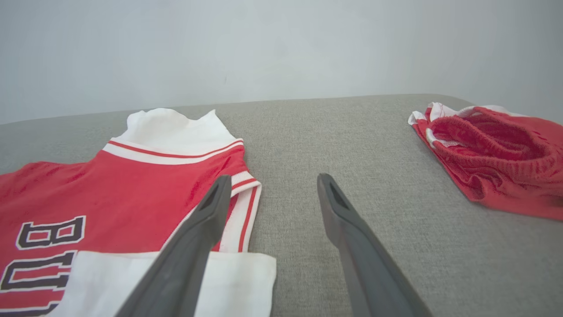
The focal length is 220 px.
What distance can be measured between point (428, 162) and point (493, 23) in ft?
1.619

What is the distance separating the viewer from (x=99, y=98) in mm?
567

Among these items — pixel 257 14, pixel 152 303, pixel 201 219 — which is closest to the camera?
pixel 152 303

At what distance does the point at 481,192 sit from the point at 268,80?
47.8 centimetres

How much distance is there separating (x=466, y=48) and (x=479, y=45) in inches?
1.09

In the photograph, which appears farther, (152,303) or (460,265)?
(460,265)

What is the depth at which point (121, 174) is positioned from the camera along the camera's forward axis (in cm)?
21.1

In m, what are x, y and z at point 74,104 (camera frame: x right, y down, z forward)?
(-0.582, -0.196, 0.576)

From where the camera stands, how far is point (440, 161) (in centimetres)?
21.4

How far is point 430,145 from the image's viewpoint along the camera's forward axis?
229mm

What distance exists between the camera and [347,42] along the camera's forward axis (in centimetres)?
47.8

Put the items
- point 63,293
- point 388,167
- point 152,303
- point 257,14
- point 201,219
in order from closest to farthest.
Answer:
point 152,303 < point 201,219 < point 63,293 < point 388,167 < point 257,14

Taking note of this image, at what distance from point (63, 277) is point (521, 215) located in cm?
35.5

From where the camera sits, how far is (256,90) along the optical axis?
0.547 m

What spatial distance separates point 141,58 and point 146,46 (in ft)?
0.107

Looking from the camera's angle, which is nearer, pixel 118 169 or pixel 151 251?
pixel 151 251

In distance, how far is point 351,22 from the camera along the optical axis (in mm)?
455

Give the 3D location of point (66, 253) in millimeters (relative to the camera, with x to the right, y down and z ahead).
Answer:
(-166, 61, 156)

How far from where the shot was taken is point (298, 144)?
0.252m

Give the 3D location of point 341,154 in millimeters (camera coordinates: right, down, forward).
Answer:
(64, -22, 233)

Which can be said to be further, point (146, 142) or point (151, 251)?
point (146, 142)

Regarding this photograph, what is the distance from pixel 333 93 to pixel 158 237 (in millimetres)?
511

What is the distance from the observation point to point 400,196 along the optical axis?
186 millimetres
